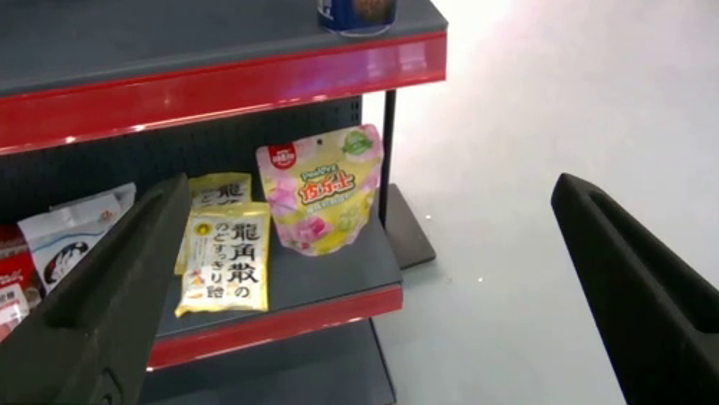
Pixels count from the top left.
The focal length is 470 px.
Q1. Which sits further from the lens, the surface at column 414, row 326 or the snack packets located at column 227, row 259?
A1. the surface at column 414, row 326

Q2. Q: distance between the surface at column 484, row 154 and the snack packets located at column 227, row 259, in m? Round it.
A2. 1.20 m

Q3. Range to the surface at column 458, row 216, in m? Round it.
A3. 1.54 m

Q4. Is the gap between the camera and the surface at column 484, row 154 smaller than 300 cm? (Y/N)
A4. Y

